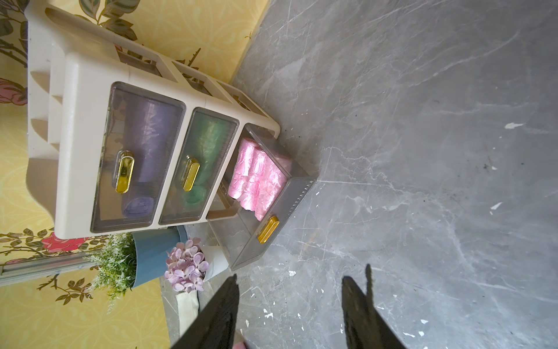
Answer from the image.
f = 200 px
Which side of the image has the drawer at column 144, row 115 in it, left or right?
Left

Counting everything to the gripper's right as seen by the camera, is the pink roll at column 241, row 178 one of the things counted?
No

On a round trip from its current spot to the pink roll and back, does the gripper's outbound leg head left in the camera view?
Yes

